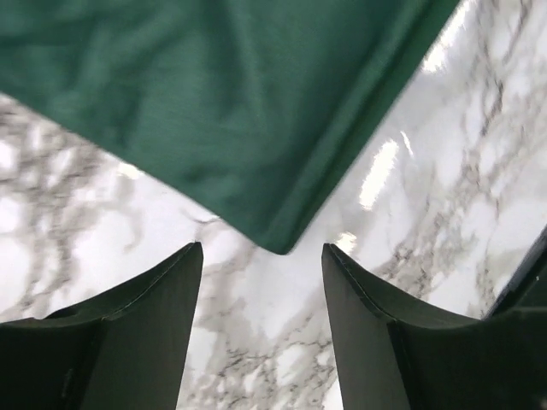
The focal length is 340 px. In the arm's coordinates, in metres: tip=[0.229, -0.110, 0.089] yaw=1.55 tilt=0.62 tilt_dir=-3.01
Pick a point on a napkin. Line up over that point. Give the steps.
Napkin: pixel (256, 128)
Spot straight below the gripper: (278, 208)
Offset right in the picture: about -0.013 m
Offset up in the picture: about 0.051 m
Picture right, in the arm's axes = (cos(yaw), sin(yaw)) = (cos(1.55), sin(1.55)) = (0.021, 1.000)
Picture up, in the arm's axes = (-sin(yaw), cos(yaw)) = (-1.000, 0.021)
Move = offset right * picture right + offset up * picture up = -0.013 * (0.021, 1.000) + 0.051 * (-1.000, 0.021) = (-0.051, -0.012) m
New position = tip + move = (0.229, -0.110) + (-0.051, -0.012) = (0.178, -0.122) m
Length of the move = sqrt((-0.051)^2 + (-0.012)^2) = 0.052 m
Lined up already (within 0.02 m)? 0.052 >= 0.02, so no
